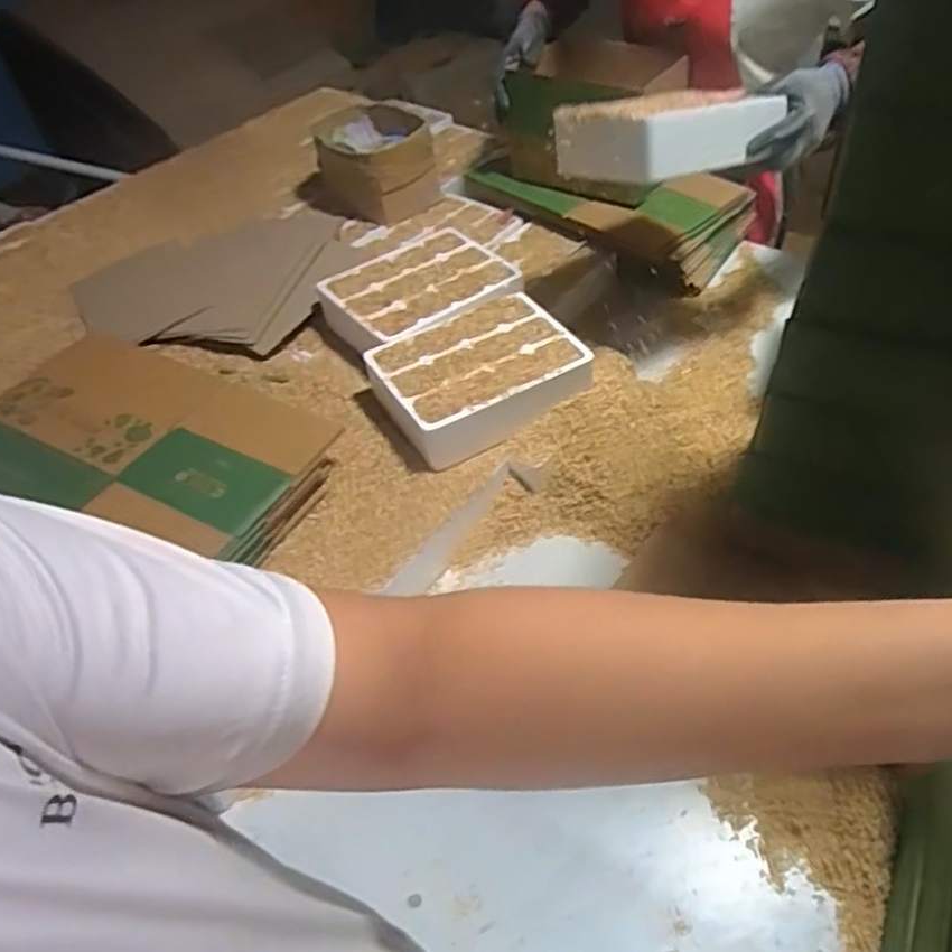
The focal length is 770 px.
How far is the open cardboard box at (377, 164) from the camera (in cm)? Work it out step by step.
Edges: (316, 161), (437, 161)
Actual span: about 21.8 cm
Apparent span = 437 - 316 = 121 px
Depth = focal length * actual span / apparent span = 770 * 21.8 / 121 = 138.7 cm
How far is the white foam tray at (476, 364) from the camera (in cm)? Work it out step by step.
Edges: (394, 423), (573, 333)
Actual span: about 26.3 cm
Apparent span = sqrt((573 - 394)^2 + (423 - 333)^2) = 200 px
Depth = focal length * actual span / apparent span = 770 * 26.3 / 200 = 101.3 cm
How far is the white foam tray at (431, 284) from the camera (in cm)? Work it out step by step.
Edges: (330, 327), (503, 257)
Actual span: about 27.5 cm
Apparent span = sqrt((503 - 330)^2 + (327 - 257)^2) = 187 px
Depth = focal length * actual span / apparent span = 770 * 27.5 / 187 = 113.2 cm
